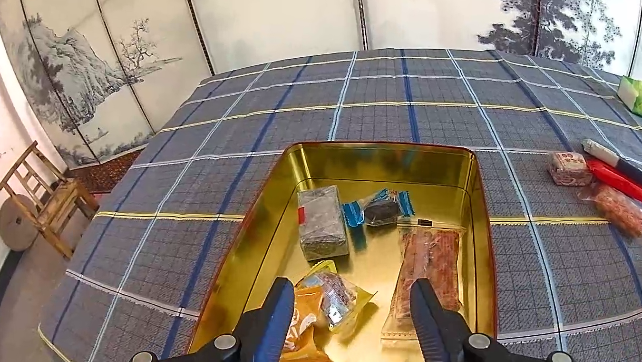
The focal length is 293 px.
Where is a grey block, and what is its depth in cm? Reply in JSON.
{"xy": [321, 223], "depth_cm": 22.9}
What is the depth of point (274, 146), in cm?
36.5
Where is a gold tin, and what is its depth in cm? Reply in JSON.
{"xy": [478, 192], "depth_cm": 21.6}
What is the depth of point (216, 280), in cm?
17.7
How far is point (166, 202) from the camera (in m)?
0.318
